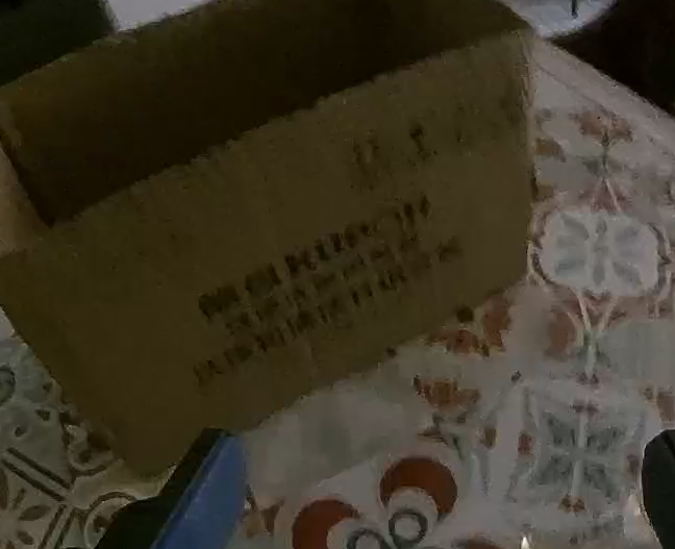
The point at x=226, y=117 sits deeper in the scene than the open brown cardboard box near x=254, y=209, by 5in.
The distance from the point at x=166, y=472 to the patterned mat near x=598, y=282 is 10in.
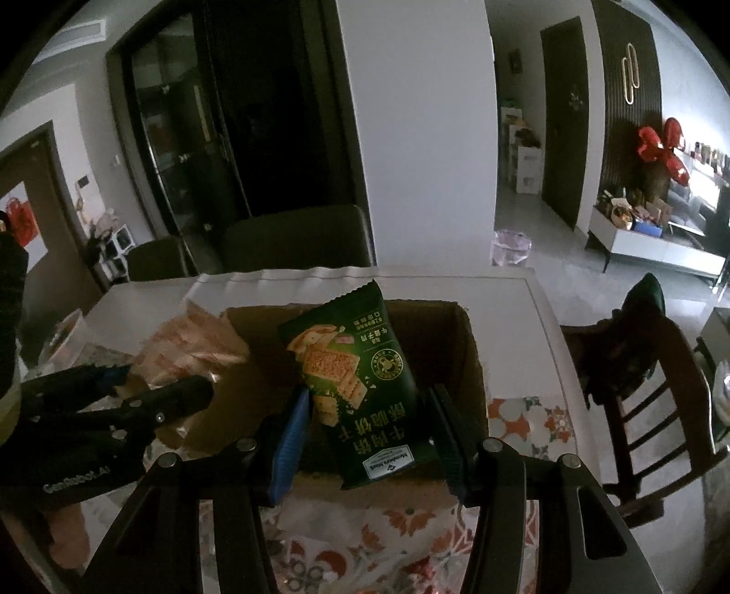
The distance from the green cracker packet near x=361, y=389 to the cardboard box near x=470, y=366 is 4in.
